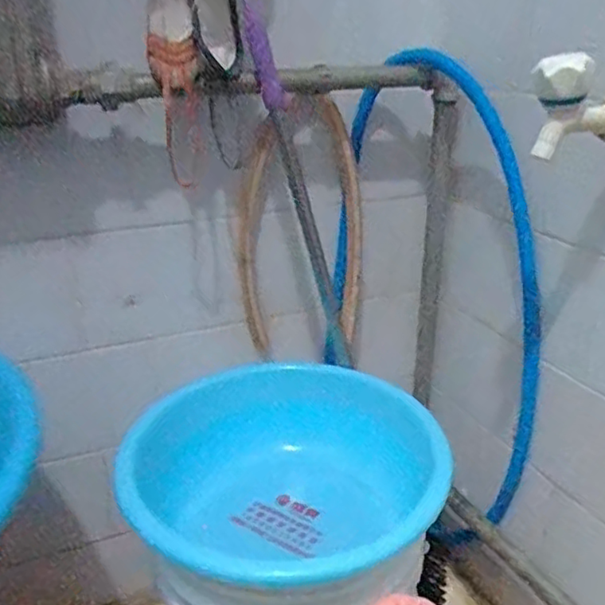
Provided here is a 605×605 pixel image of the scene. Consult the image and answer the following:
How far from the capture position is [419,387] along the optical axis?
0.992m

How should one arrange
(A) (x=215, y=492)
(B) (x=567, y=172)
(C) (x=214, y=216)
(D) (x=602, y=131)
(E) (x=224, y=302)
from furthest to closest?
(E) (x=224, y=302) > (C) (x=214, y=216) > (A) (x=215, y=492) > (B) (x=567, y=172) > (D) (x=602, y=131)

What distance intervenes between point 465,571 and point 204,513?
0.495m

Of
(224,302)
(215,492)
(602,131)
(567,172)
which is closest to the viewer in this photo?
(602,131)

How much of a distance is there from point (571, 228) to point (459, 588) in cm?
61.4

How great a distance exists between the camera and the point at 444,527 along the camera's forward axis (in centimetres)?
100.6

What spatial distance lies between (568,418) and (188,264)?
0.529 metres

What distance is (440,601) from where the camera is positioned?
0.996 m

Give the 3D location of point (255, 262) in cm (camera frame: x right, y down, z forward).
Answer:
(-6.8, -5.8, 90.3)

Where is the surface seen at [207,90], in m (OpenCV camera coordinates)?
(-0.104, -0.233, 0.690)

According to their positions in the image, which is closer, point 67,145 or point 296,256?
point 67,145

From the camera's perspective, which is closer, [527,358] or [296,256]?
[527,358]

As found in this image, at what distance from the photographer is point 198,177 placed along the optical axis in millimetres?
782

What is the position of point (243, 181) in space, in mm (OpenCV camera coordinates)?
(-75, -156, 811)

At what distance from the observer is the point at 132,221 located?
2.672ft

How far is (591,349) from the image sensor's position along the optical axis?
0.722 m

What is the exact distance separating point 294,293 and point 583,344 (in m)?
0.404

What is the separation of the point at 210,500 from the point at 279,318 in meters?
0.318

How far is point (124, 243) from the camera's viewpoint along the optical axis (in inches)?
31.95

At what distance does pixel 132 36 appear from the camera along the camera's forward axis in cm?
75.3

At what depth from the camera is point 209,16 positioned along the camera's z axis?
668 millimetres

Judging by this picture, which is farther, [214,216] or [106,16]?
[214,216]

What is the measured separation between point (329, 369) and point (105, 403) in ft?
1.062
